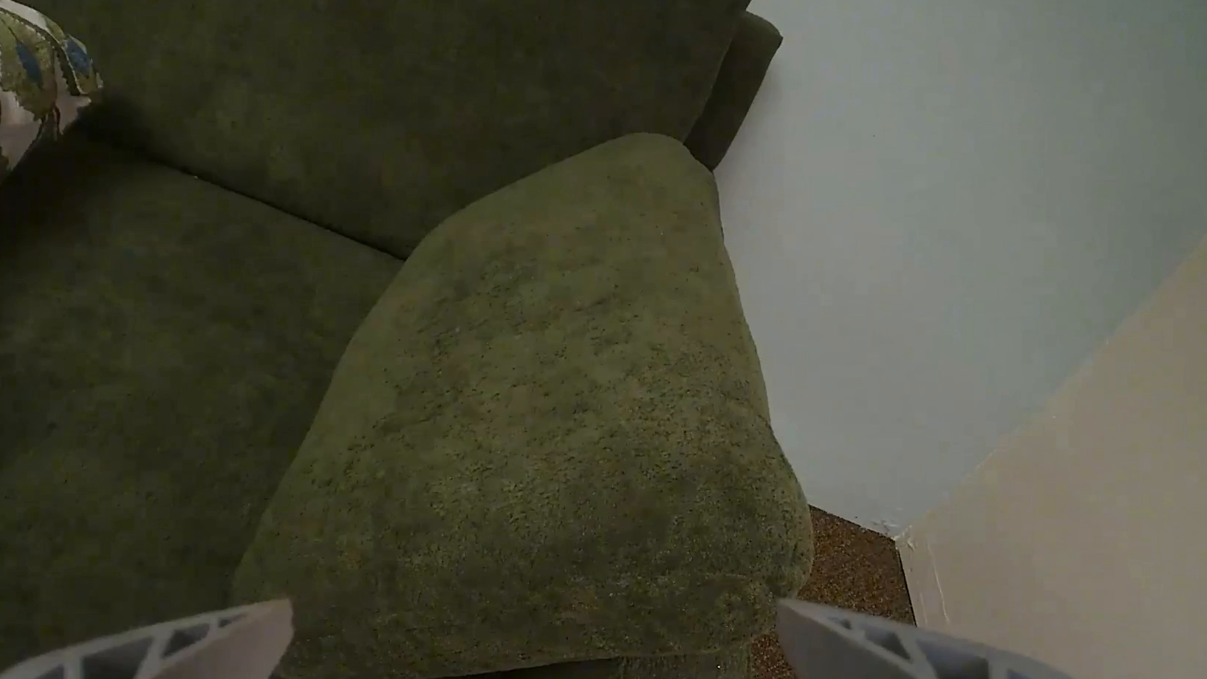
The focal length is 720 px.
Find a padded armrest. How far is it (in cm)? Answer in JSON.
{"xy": [538, 472], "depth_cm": 31.8}
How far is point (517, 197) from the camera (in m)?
0.59
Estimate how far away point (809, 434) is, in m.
1.44
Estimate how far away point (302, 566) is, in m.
0.34
